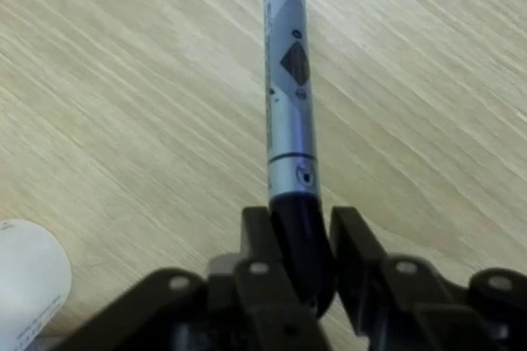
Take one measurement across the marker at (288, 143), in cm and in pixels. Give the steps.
Actual size ≈ 1.5 cm
Edge pixels: (267, 146), (314, 141)
Size in the image = √((314 - 267)² + (146 - 141)²) = 47 px
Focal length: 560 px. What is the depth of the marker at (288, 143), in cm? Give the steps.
Distance from the camera = focal length · actual size / size in the image = 560 · 1.5 / 47 = 17.9 cm
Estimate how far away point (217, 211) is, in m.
0.311
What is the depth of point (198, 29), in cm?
29.5
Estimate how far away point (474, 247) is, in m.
0.285
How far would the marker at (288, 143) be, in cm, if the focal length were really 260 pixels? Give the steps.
Distance from the camera = focal length · actual size / size in the image = 260 · 1.5 / 47 = 8.3 cm
